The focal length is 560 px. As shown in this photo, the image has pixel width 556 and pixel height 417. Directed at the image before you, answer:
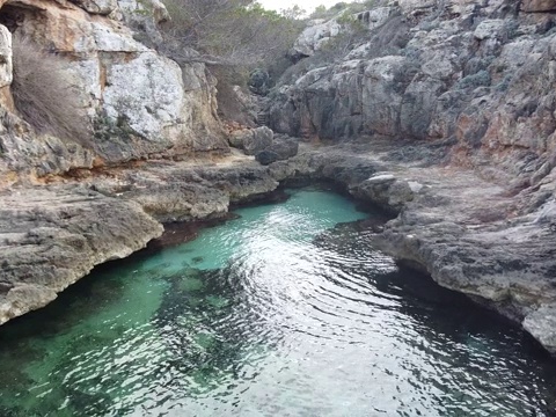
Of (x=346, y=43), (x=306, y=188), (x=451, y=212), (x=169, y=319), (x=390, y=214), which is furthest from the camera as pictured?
(x=346, y=43)

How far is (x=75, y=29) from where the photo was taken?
22.0m

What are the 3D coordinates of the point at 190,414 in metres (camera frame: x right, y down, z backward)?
(-1.51, 3.55, -9.66)

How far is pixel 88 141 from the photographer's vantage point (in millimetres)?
21721

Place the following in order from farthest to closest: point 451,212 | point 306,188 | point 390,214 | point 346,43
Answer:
1. point 346,43
2. point 306,188
3. point 390,214
4. point 451,212

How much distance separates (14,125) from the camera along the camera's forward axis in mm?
18543

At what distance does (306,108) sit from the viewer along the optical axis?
119 feet

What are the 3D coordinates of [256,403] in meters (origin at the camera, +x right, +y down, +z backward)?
(-0.38, 3.48, -10.00)

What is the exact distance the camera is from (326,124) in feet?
114

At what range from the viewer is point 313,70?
39643mm

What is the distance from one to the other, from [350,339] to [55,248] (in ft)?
24.3

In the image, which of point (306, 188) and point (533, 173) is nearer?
point (533, 173)

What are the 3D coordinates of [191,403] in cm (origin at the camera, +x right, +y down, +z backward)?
(-154, 347, -994)

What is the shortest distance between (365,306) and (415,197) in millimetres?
7345

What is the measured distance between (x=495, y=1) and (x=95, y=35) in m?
20.1

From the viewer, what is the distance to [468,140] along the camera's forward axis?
23.5 meters

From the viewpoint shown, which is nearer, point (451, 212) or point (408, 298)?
point (408, 298)

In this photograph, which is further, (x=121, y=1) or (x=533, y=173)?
(x=121, y=1)

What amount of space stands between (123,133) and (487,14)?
19.5 meters

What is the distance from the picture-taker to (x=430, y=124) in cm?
2723

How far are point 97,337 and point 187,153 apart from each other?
47.8ft

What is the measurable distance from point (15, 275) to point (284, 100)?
94.2 feet

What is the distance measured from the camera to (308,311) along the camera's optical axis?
13.8 metres
